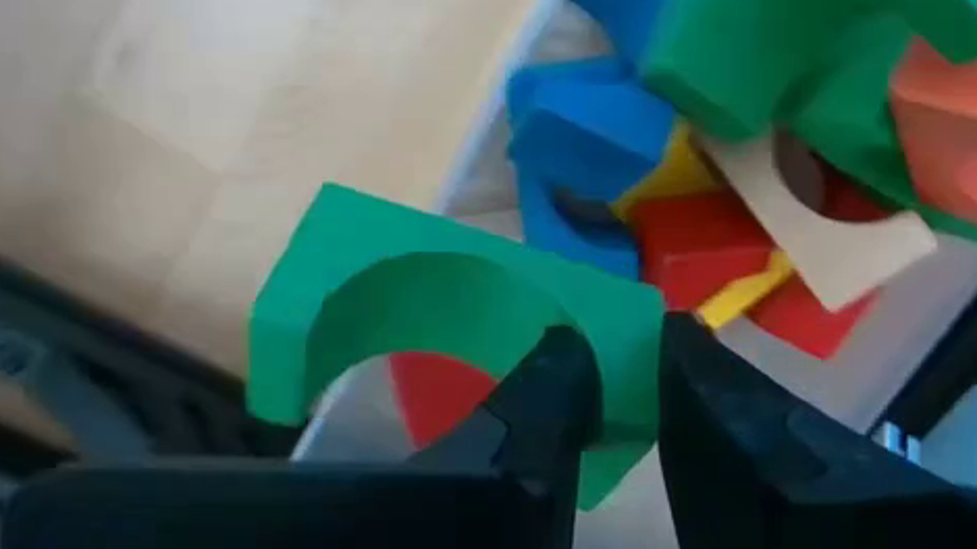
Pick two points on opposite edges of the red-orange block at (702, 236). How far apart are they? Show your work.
Physical span ≈ 2.9 cm
Edge pixels: (694, 195), (714, 294)
Apparent span = √((714 − 694)² + (294 − 195)²) = 101 px
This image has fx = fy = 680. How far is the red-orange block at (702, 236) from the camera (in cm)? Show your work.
Distance from the camera = focal length × physical span ÷ apparent span = 680 × 2.9 ÷ 101 = 19.5 cm
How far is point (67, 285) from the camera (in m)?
0.218
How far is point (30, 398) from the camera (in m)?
0.221
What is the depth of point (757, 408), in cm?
7.1
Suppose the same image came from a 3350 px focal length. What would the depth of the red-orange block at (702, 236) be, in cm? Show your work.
Distance from the camera = focal length × physical span ÷ apparent span = 3350 × 2.9 ÷ 101 = 96.2 cm
